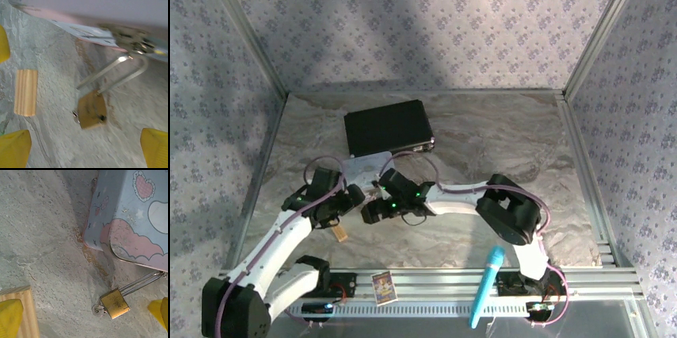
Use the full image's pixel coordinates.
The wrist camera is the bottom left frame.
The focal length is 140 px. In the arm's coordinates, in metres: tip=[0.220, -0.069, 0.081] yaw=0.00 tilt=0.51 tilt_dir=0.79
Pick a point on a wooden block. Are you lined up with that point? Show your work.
Wooden block: pixel (29, 312)
Spot straight below the gripper: (67, 279)
Gap right in the picture ≈ -0.042 m
Gap up in the picture ≈ -0.027 m
Picture right, in the arm's axes = (cos(yaw), sin(yaw)) = (cos(0.00), sin(0.00)) = (1.000, 0.000)
Picture up, in the arm's axes = (-sin(yaw), cos(yaw)) = (0.000, 1.000)
Move = gap right × picture right + gap up × picture up = -0.042 × (1.000, 0.000) + (-0.027) × (0.000, 1.000) = (-0.042, -0.027) m
Goal = tip + move = (0.220, -0.069) + (-0.042, -0.027) = (0.178, -0.096) m
Distance to move = √((-0.042)² + (-0.027)²) = 0.050 m
Lined up (within 0.02 m)? 0.050 ≥ 0.02, so no
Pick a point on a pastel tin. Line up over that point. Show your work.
Pastel tin: pixel (150, 215)
Spot straight below the gripper: (67, 279)
Gap right in the picture ≈ 0.040 m
Gap up in the picture ≈ 0.060 m
Picture right, in the arm's axes = (cos(yaw), sin(yaw)) = (cos(0.00), sin(0.00)) = (1.000, 0.000)
Picture up, in the arm's axes = (-sin(yaw), cos(yaw)) = (0.000, 1.000)
Move = gap right × picture right + gap up × picture up = 0.040 × (1.000, 0.000) + 0.060 × (0.000, 1.000) = (0.040, 0.060) m
Goal = tip + move = (0.220, -0.069) + (0.040, 0.060) = (0.260, -0.009) m
Distance to move = √(0.040² + 0.060²) = 0.072 m
Lined up before moving (within 0.02 m)? 0.072 ≥ 0.02, so no
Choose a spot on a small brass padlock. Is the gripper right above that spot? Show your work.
Small brass padlock: pixel (115, 303)
Spot straight below the gripper: (67, 279)
Gap right in the picture ≈ 0.052 m
Gap up in the picture ≈ -0.031 m
Picture right, in the arm's axes = (cos(yaw), sin(yaw)) = (cos(0.00), sin(0.00)) = (1.000, 0.000)
Picture up, in the arm's axes = (-sin(yaw), cos(yaw)) = (0.000, 1.000)
Move = gap right × picture right + gap up × picture up = 0.052 × (1.000, 0.000) + (-0.031) × (0.000, 1.000) = (0.052, -0.031) m
Goal = tip + move = (0.220, -0.069) + (0.052, -0.031) = (0.272, -0.100) m
Distance to move = √(0.052² + (-0.031)²) = 0.061 m
Lined up (within 0.02 m)? 0.061 ≥ 0.02, so no
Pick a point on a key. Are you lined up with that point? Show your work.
Key: pixel (99, 310)
Spot straight below the gripper: (67, 279)
Gap right in the picture ≈ 0.039 m
Gap up in the picture ≈ -0.044 m
Picture right, in the arm's axes = (cos(yaw), sin(yaw)) = (cos(0.00), sin(0.00)) = (1.000, 0.000)
Picture up, in the arm's axes = (-sin(yaw), cos(yaw)) = (0.000, 1.000)
Move = gap right × picture right + gap up × picture up = 0.039 × (1.000, 0.000) + (-0.044) × (0.000, 1.000) = (0.039, -0.044) m
Goal = tip + move = (0.220, -0.069) + (0.039, -0.044) = (0.259, -0.113) m
Distance to move = √(0.039² + (-0.044)²) = 0.059 m
Lined up (within 0.02 m)? 0.059 ≥ 0.02, so no
